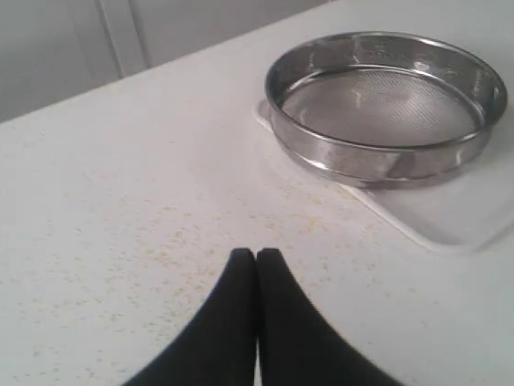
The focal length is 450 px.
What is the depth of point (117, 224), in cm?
37.2
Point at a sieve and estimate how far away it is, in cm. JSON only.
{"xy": [386, 110], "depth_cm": 44.8}
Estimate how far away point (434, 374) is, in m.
0.26
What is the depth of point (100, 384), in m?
0.28
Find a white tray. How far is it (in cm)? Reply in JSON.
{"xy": [457, 215], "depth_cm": 34.1}
